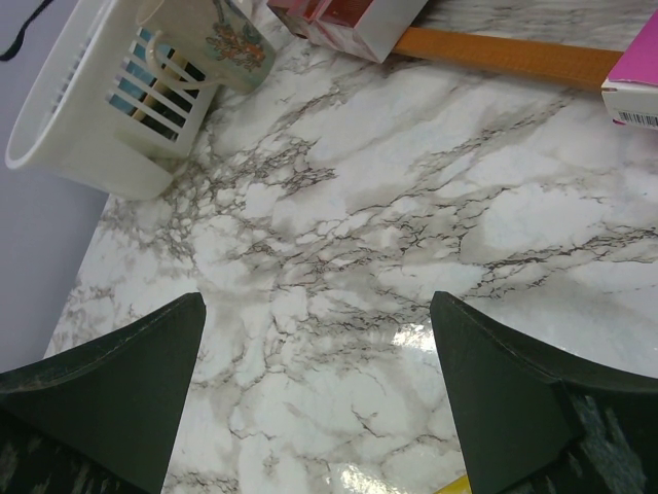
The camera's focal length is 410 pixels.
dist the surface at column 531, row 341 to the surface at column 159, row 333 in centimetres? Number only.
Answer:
9.7
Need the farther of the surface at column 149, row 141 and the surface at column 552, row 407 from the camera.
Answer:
surface at column 149, row 141
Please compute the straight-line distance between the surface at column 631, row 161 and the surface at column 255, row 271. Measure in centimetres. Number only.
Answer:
29.5
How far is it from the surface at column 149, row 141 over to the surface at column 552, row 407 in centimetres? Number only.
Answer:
54.0
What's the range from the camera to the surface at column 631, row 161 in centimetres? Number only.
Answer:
21.3
